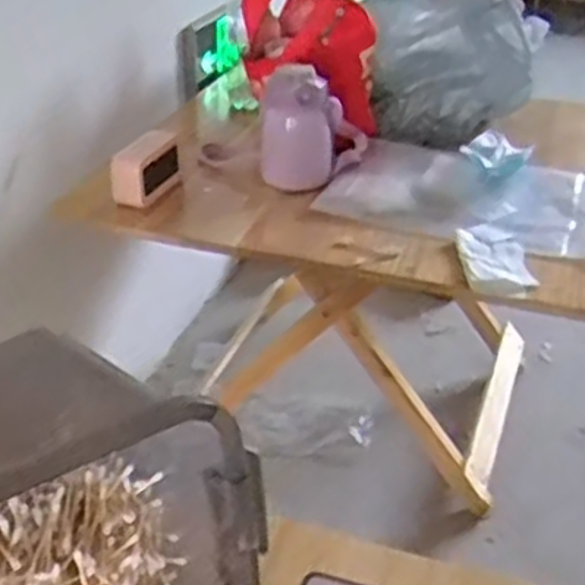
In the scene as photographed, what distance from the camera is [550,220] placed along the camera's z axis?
136.4cm

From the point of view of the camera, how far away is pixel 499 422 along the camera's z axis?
1663 millimetres

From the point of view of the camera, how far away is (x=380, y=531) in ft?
5.80

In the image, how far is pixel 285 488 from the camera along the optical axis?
1.77 m

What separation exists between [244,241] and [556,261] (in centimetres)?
42.8

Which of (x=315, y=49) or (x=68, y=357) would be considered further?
(x=315, y=49)

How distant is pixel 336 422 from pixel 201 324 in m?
0.50

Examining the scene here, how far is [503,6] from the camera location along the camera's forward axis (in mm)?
1556

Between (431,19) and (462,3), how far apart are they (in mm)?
57

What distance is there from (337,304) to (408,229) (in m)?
0.20

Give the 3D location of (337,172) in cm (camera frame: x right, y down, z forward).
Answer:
(7.4, -19.5, 150.8)

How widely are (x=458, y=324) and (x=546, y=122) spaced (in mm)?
487

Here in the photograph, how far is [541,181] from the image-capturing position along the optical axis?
4.784 ft

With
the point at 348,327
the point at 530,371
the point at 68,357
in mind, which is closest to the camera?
the point at 68,357

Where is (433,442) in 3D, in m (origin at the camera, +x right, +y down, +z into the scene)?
(0.234, 0.248, 1.535)

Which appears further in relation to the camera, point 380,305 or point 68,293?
point 380,305

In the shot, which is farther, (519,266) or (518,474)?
(518,474)

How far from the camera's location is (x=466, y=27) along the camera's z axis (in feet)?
5.15

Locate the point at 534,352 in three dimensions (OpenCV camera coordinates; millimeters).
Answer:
(522, 130, 1998)

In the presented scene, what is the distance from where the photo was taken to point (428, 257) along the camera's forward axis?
1.25m

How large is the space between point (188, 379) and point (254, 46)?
28.73 inches

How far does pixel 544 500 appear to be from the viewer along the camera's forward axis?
1758 mm

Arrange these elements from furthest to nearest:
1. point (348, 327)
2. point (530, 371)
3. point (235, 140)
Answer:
1. point (530, 371)
2. point (235, 140)
3. point (348, 327)
